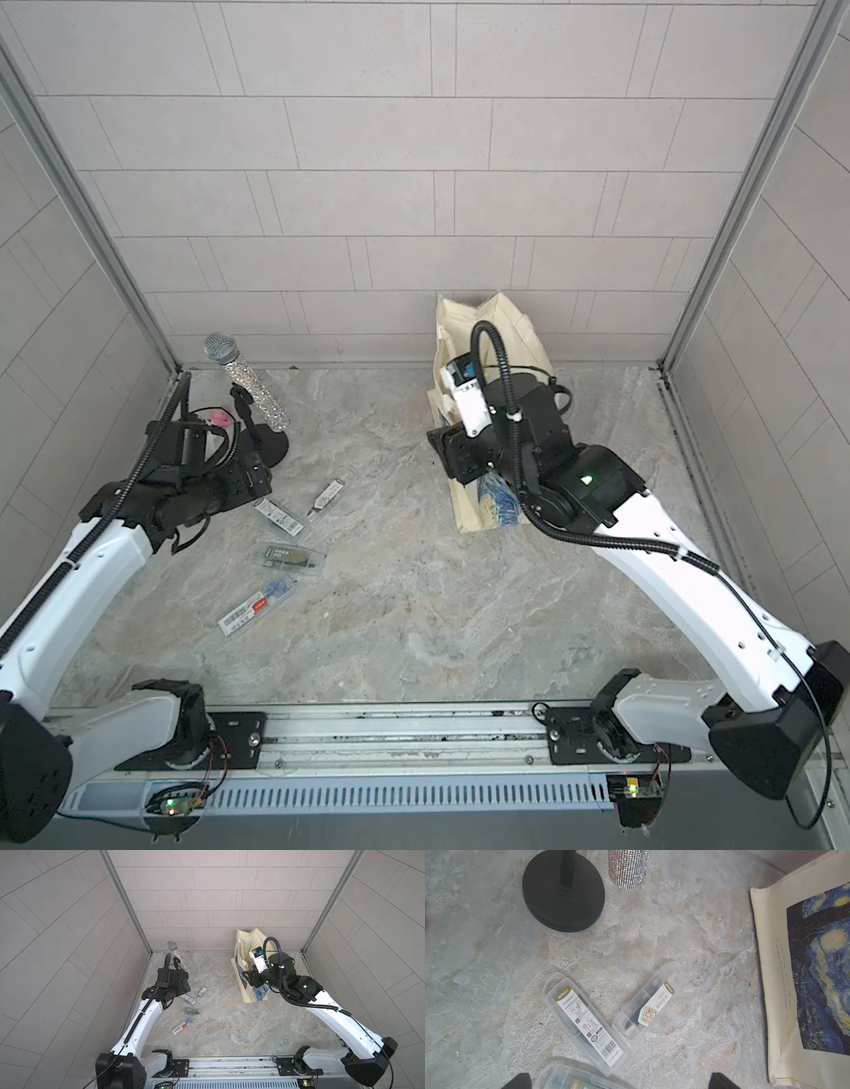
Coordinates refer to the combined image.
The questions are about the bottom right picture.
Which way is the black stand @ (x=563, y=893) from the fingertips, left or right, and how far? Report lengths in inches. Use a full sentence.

The left-right offset of the black stand @ (x=563, y=893) with respect to the end effector is 3.1 in left.

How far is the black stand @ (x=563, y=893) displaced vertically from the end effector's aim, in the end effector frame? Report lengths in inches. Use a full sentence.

Measured in the wrist cam image, the black stand @ (x=563, y=893)'s vertical distance from the end effector's aim line is 2.4 in up.

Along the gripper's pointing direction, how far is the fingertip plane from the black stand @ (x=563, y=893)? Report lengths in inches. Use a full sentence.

The fingertips would come level with the black stand @ (x=563, y=893) after a forward move of 8.4 in.

